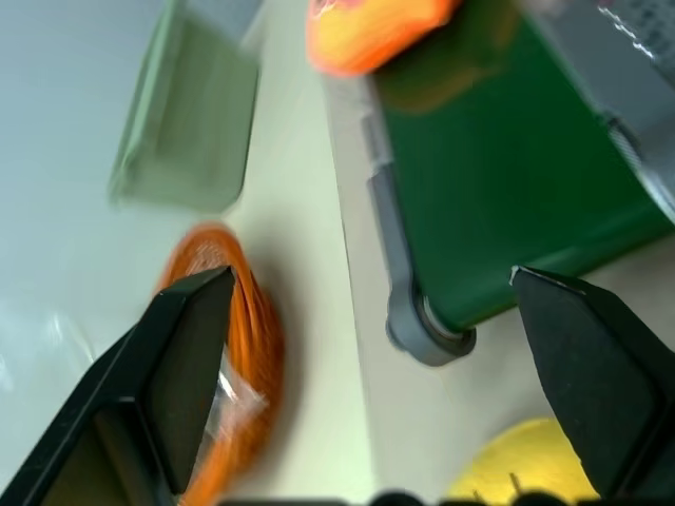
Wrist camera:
Depth of pixel (188, 438) from the viewer? In centimetres, please. Format: JSON
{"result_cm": 7.2}
what is distance of the toy at (369, 26) to the camera
In centimetres, please. Format: JSON
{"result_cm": 20.4}
How far into the scene is pixel (657, 480), counting from the camera? In centimetres, please. Format: JSON
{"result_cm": 6.1}
